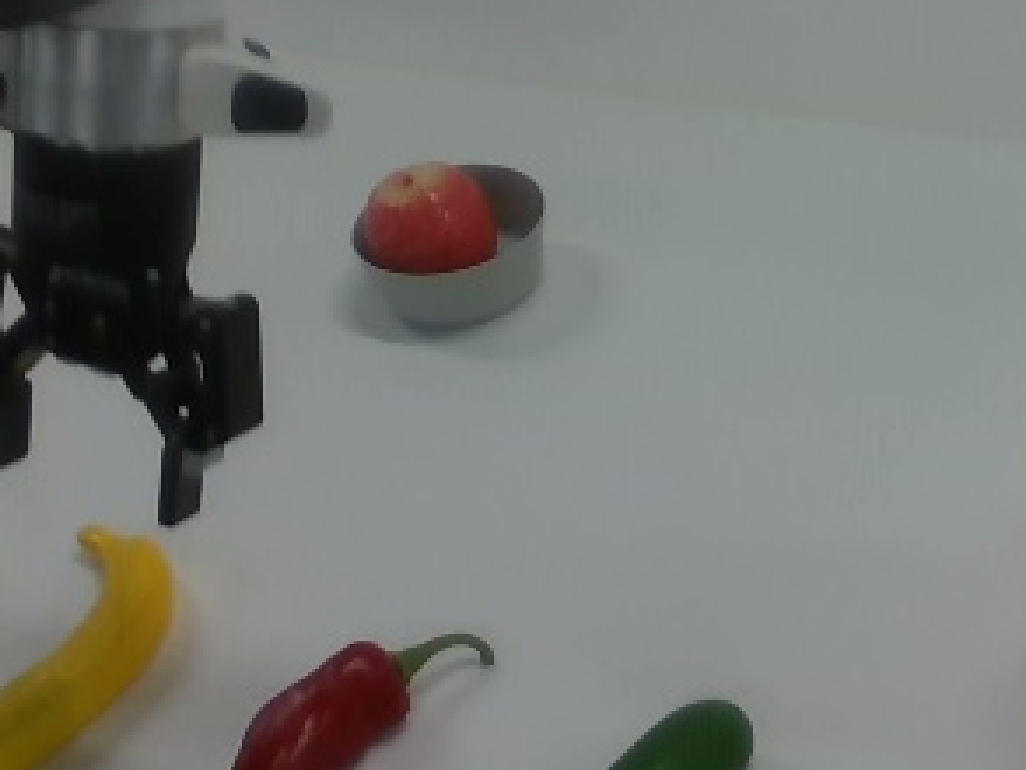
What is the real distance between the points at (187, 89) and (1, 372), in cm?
16.9
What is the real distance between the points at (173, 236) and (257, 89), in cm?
7.1
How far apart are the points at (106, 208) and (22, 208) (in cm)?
3.7
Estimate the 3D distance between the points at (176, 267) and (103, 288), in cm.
3.3
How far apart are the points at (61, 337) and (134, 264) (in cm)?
6.3
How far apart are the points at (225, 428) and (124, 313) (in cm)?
6.5
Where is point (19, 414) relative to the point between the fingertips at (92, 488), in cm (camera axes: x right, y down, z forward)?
-3.6, -3.1, 1.2
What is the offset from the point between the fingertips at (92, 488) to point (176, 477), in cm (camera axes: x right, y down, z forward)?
4.4, -0.9, -3.1
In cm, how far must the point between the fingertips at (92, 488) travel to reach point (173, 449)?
6.1
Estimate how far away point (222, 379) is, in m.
0.871
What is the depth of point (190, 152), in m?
0.880
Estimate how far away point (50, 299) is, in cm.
88.7
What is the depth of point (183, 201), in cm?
87.9
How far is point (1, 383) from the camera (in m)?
0.926
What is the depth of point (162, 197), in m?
0.865
